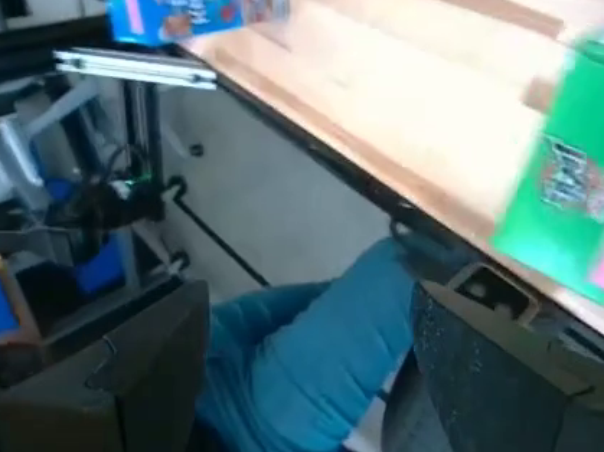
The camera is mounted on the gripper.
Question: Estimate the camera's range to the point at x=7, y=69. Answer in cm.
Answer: 40.9

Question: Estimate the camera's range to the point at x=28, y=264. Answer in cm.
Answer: 209.5

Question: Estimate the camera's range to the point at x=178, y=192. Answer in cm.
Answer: 241.6

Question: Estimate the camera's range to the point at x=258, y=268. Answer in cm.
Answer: 213.3

